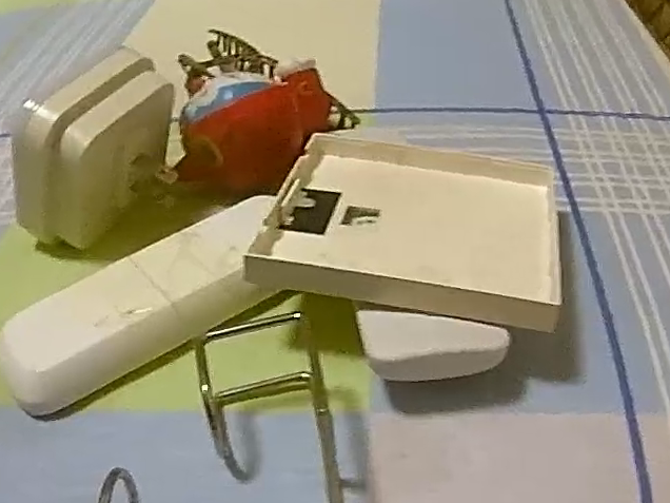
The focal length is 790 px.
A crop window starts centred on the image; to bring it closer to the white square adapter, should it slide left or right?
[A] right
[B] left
B
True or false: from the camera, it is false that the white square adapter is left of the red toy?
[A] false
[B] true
A
